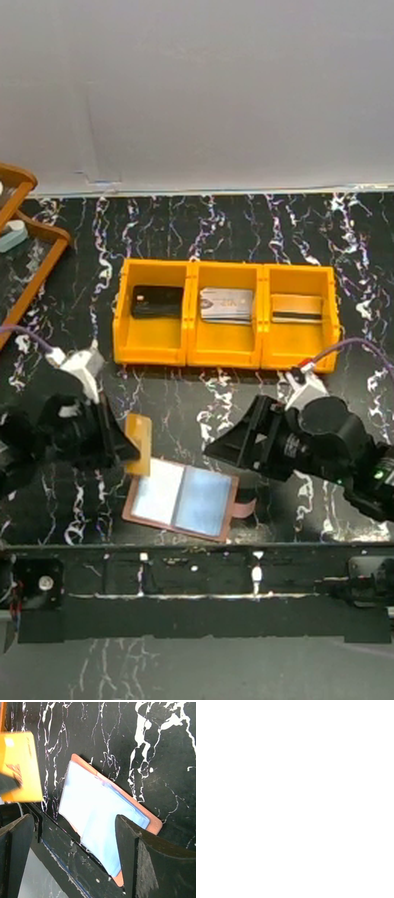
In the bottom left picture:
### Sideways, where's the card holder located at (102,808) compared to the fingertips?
3.3 cm right

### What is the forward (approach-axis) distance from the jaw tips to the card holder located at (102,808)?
5.4 cm

